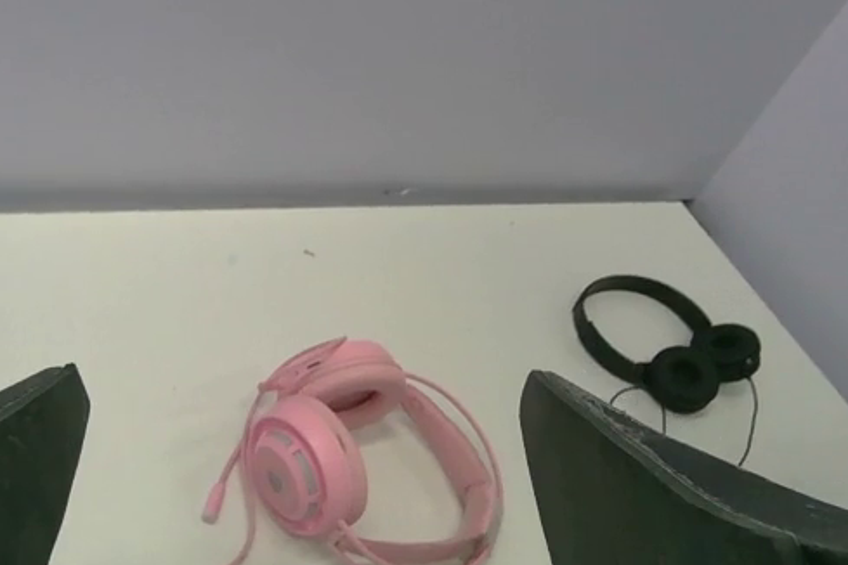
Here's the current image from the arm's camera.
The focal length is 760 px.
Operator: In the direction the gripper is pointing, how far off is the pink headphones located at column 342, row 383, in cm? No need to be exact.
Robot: 23 cm.
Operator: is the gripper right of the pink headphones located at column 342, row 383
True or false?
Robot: False.
